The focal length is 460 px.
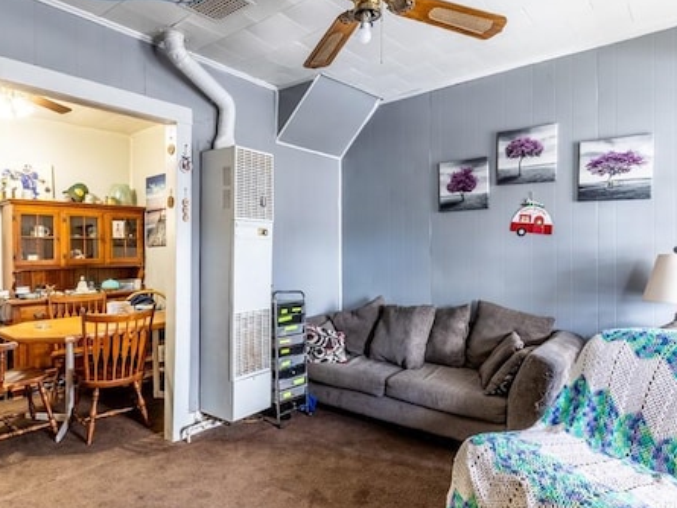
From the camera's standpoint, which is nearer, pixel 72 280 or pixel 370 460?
pixel 370 460

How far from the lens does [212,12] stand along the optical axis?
8.72ft

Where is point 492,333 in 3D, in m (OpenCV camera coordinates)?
(1.12, 0.59, 3.40)

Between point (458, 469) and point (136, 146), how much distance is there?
512 cm

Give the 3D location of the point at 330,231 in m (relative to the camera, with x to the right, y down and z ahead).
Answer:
(-0.08, -0.22, 4.48)

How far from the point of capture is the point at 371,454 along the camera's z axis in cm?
293

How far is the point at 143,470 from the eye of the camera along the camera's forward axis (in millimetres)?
2685

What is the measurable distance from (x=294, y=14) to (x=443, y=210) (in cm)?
200

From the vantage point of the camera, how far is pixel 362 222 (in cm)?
443

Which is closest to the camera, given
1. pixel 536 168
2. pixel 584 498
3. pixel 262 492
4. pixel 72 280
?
pixel 584 498

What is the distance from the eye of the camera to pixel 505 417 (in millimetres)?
2753

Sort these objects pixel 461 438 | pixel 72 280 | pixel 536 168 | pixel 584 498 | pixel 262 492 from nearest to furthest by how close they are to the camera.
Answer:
1. pixel 584 498
2. pixel 262 492
3. pixel 461 438
4. pixel 536 168
5. pixel 72 280

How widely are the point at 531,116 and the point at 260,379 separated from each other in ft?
9.25

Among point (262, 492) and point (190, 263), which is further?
point (190, 263)

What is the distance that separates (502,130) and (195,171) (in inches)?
93.7

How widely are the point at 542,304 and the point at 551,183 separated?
0.91 meters

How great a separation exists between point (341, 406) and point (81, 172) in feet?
12.7

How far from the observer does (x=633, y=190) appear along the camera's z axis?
122 inches

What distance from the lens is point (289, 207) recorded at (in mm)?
4064

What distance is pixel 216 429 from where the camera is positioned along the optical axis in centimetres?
332

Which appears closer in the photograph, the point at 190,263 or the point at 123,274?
the point at 190,263

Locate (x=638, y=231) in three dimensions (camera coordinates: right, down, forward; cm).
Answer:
(198, -15, 310)

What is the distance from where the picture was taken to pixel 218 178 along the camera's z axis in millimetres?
3237
